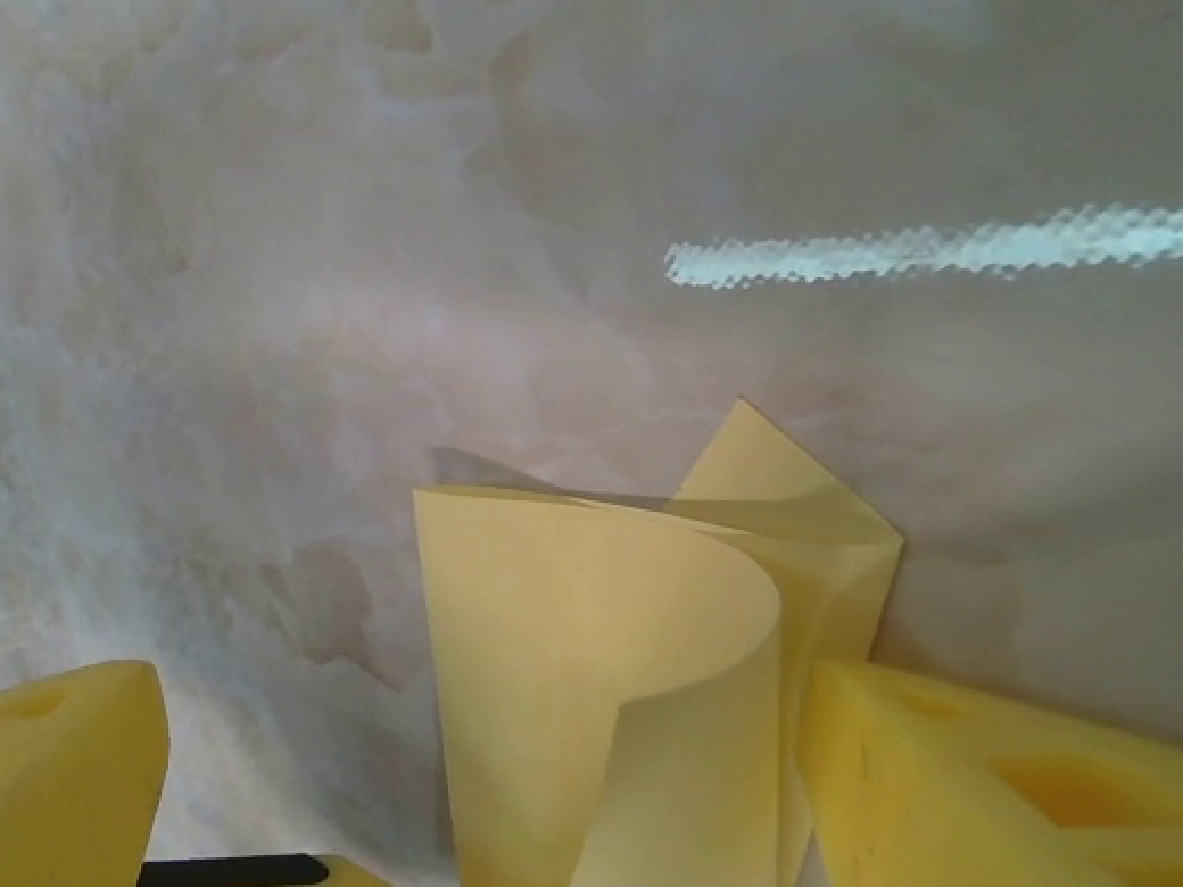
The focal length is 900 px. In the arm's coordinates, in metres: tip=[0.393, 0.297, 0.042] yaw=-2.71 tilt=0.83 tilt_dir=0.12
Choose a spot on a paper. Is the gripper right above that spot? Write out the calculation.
Paper: pixel (622, 649)
Where the gripper would land: (648, 607)
Offset right in the image ≈ -0.004 m
Offset up in the image ≈ -0.008 m
Image right, in the arm's axes = (cos(yaw), sin(yaw)) = (cos(-2.71), sin(-2.71)) = (-0.908, -0.418)
Image up, in the arm's axes = (-sin(yaw), cos(yaw)) = (0.418, -0.908)
Move = offset right * image right + offset up * image up = -0.004 * (-0.908, -0.418) + (-0.008) * (0.418, -0.908) = (0.000, 0.009) m
Target = tip + move = (0.393, 0.297) + (0.000, 0.009) = (0.393, 0.306) m
Length of the move = sqrt(0.000^2 + 0.009^2) = 0.009 m
Lined up (within 0.02 m)? 0.009 < 0.02, so yes
